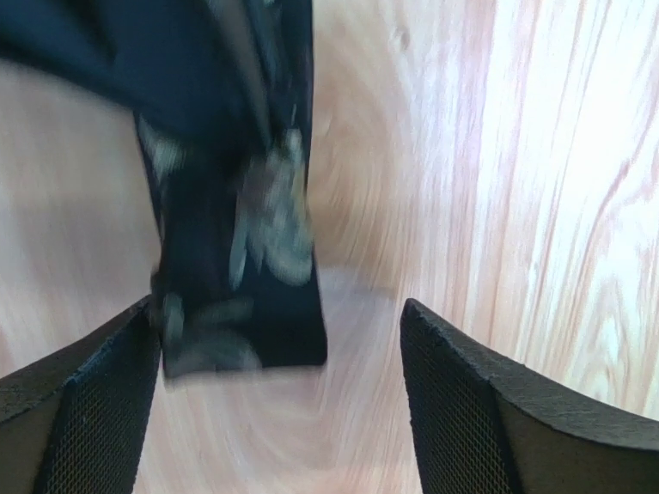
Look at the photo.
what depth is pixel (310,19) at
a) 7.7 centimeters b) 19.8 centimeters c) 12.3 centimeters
c
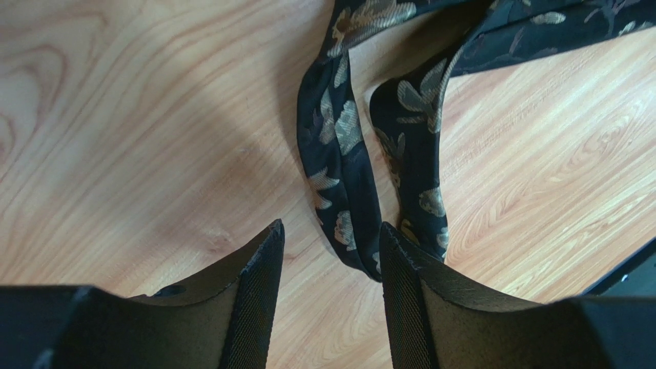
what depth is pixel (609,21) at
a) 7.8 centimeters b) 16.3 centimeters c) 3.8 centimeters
b
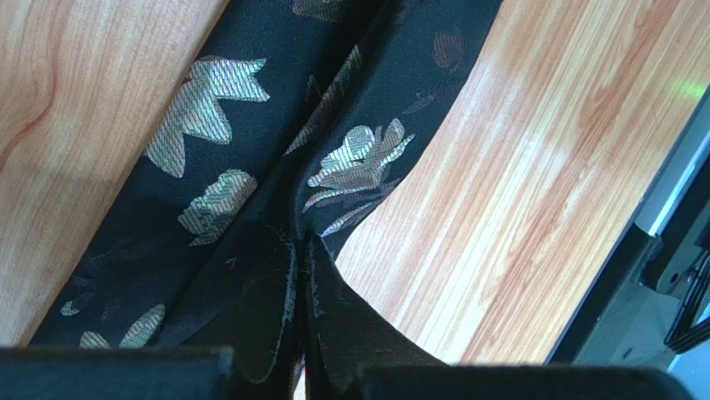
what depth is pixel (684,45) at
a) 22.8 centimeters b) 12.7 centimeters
a
